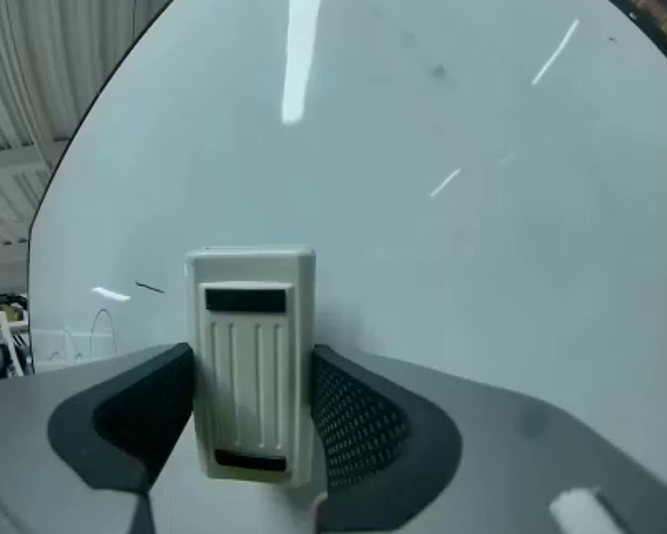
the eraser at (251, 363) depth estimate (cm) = 9
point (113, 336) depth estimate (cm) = 21
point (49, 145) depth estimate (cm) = 92
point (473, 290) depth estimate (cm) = 12
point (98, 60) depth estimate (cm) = 73
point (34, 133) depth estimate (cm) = 70
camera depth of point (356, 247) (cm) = 14
